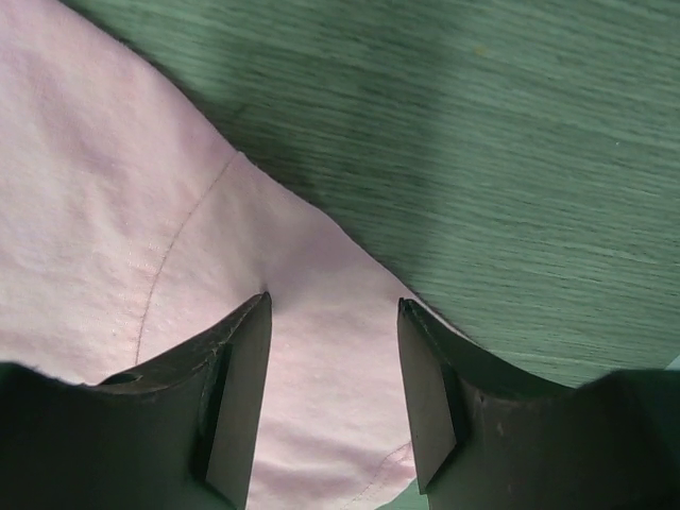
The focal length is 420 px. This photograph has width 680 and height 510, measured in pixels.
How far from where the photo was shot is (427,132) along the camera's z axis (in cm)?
12.5

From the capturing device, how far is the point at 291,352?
16.7 cm

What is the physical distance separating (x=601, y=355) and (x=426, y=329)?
5.24 inches

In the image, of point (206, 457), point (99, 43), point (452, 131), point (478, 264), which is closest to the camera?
point (206, 457)

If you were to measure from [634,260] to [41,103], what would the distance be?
20.5cm

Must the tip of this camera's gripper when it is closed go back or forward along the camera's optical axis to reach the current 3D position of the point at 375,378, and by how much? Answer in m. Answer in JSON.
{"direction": "forward", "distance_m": 0.035}

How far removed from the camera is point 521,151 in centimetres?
13.1

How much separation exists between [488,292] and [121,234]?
0.438 ft

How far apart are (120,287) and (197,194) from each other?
0.048 metres

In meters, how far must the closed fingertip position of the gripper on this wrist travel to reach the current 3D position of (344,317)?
0.011

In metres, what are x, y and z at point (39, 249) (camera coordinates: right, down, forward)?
(-0.098, -0.002, 0.133)

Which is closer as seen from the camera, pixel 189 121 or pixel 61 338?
pixel 189 121

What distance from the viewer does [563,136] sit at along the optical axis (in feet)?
0.424

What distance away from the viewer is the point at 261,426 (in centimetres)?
19.7

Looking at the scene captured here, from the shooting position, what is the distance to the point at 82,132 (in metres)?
0.114

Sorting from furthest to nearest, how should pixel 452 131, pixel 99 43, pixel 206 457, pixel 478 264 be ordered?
1. pixel 478 264
2. pixel 452 131
3. pixel 99 43
4. pixel 206 457

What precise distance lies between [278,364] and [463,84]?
12.3 centimetres

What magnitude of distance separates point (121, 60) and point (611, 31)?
0.433 feet

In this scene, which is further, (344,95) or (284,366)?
(284,366)

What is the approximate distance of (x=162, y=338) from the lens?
160mm

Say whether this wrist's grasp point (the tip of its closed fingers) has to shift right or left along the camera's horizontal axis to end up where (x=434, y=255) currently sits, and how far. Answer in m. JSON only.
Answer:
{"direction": "right", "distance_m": 0.036}

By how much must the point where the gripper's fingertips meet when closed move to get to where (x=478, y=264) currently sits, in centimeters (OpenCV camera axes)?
(5.4, -1.4, 0.5)

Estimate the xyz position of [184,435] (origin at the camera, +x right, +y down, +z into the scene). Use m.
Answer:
(-0.025, 0.029, 0.066)

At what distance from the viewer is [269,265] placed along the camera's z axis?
14.5 centimetres

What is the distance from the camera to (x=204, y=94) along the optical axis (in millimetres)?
114

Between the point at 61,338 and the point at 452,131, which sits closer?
the point at 452,131

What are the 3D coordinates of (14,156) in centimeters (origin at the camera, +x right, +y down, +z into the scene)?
(-9.2, -2.8, 11.6)
